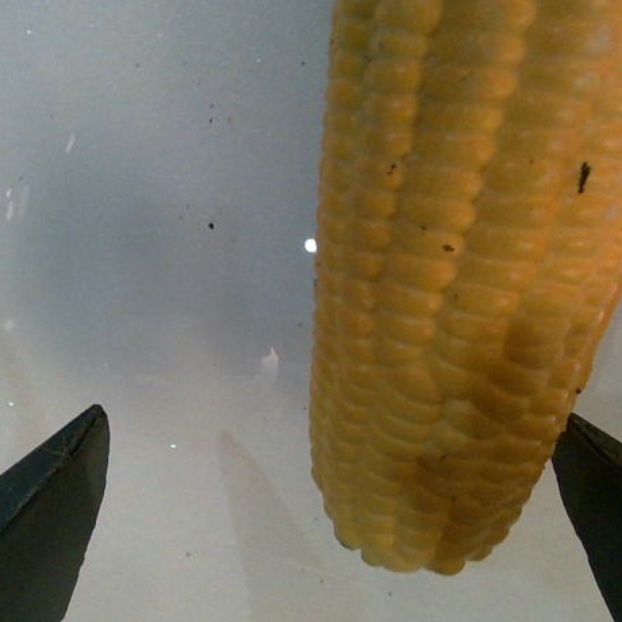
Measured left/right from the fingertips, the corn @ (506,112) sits 0.016 meters right.
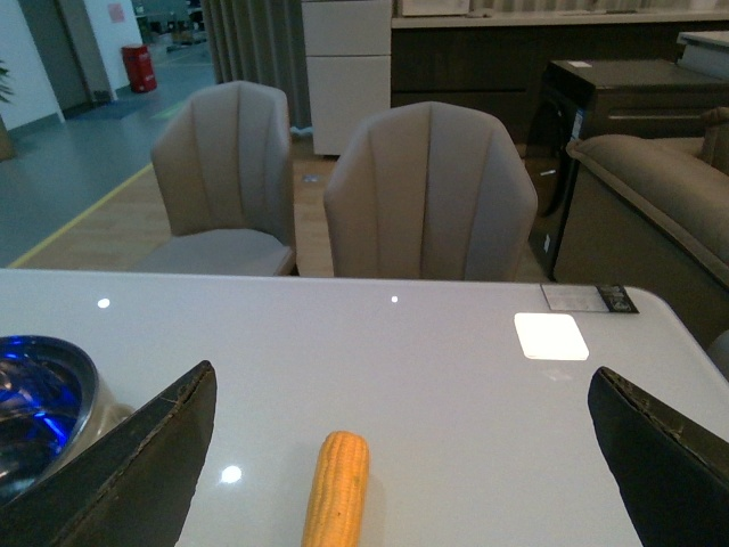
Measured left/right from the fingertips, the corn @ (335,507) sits 0.033 meters left.
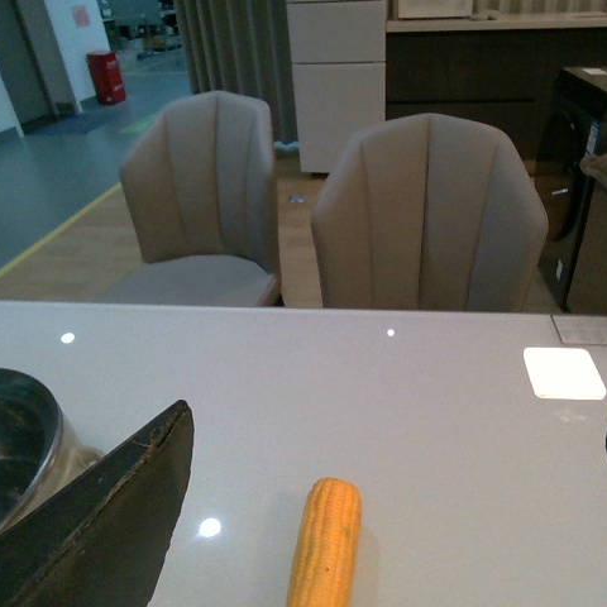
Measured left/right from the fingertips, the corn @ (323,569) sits 0.035 meters left.
